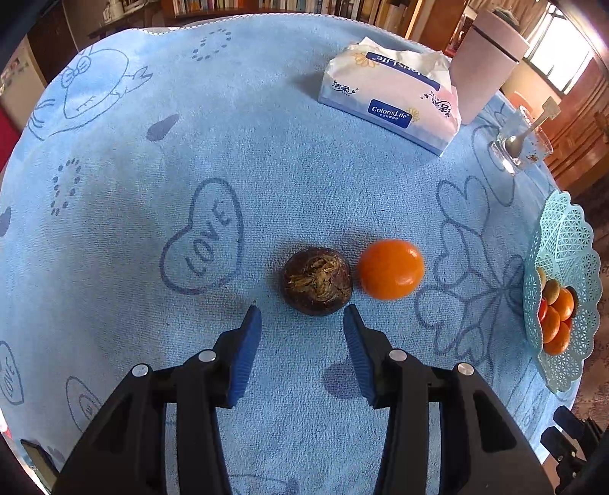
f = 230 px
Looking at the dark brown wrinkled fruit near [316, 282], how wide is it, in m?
0.040 meters
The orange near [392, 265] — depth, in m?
0.122 meters
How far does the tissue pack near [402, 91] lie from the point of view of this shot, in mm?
146 millimeters
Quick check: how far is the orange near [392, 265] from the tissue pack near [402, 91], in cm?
14.4 centimeters
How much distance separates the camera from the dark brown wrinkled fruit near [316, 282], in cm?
12.0 centimeters
